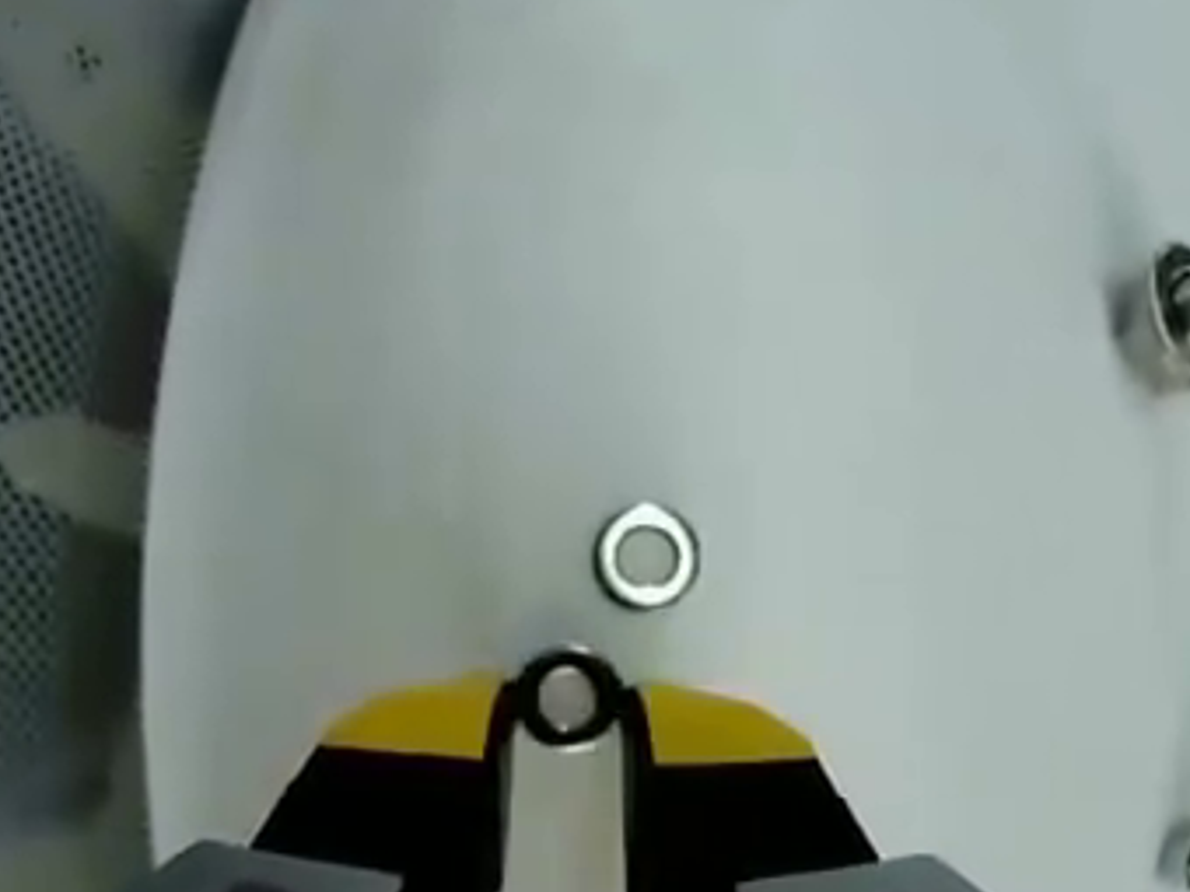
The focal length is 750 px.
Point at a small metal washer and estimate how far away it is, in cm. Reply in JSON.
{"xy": [645, 515], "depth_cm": 13.0}
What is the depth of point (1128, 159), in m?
0.155
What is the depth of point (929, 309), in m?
0.142
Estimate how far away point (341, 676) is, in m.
0.122
